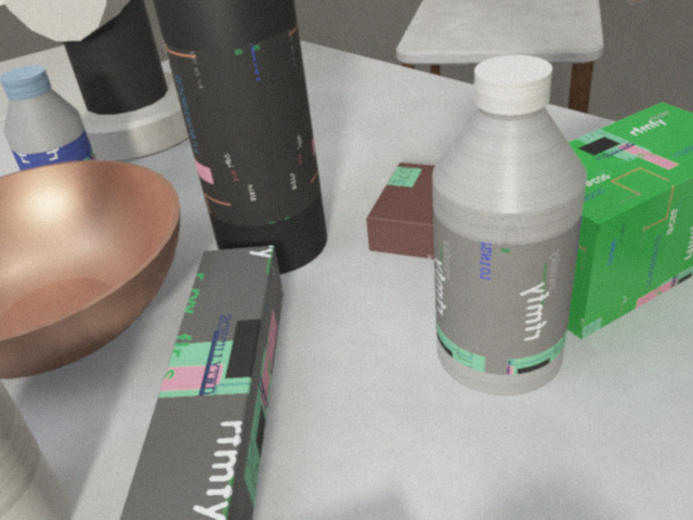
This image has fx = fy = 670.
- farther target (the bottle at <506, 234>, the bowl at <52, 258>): The bowl
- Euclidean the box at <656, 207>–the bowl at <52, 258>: 37.7cm
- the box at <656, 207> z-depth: 33.6cm
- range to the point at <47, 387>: 37.2cm
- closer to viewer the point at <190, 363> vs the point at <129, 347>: The point at <190, 363>
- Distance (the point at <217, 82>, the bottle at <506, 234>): 17.8cm
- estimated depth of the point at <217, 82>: 35.6cm
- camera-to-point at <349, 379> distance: 35.5cm
